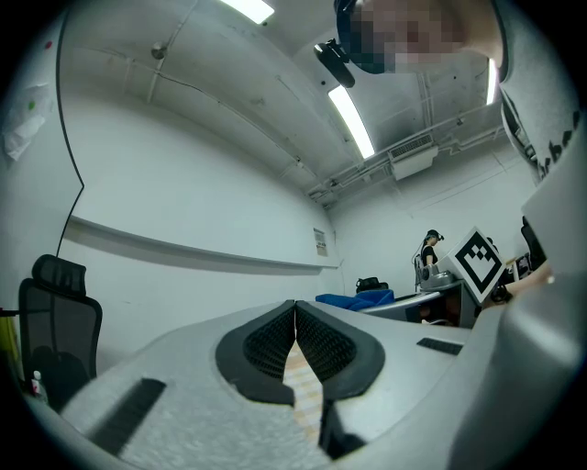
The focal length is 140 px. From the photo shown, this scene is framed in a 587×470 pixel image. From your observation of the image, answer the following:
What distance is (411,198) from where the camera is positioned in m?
2.183

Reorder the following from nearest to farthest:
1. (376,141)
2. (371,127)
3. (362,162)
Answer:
(371,127), (376,141), (362,162)

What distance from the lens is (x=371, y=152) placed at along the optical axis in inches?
68.54

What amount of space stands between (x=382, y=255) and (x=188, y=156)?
3.313m

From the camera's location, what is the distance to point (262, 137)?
175.1 cm

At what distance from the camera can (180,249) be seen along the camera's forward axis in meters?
1.022

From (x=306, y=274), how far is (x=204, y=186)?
6.138 ft

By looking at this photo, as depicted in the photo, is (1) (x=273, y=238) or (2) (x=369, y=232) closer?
(1) (x=273, y=238)

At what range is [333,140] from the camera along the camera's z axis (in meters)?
2.037

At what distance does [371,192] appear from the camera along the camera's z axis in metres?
2.756

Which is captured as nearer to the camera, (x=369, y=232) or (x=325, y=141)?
(x=325, y=141)

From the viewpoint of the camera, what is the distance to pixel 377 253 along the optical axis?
95.66 inches

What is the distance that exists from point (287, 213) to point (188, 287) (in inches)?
64.27

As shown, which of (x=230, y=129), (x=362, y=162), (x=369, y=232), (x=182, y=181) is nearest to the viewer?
(x=182, y=181)

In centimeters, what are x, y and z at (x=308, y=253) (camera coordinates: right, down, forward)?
(24.9, 31.2, 221.4)

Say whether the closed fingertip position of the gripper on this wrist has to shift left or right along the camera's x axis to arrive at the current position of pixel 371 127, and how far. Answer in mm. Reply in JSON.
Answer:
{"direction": "right", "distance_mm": 1277}

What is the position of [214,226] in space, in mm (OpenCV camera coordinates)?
(-754, -79, 1214)

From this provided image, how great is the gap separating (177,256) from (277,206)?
142.9cm

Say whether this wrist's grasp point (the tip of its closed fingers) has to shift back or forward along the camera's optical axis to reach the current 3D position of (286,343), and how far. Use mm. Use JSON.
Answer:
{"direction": "back", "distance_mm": 20}

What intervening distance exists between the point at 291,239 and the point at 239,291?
1.012 m

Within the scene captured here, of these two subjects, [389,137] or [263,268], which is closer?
[263,268]

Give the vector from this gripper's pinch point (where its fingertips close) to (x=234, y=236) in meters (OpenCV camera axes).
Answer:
(-0.608, -0.035, 1.235)

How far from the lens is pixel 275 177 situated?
2239 millimetres

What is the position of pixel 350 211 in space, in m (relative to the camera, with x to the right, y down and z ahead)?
(1.318, -0.528, 3.008)

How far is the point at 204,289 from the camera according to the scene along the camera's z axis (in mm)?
1075

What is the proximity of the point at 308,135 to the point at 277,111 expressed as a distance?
62.0 cm

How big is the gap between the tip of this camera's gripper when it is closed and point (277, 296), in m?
1.697
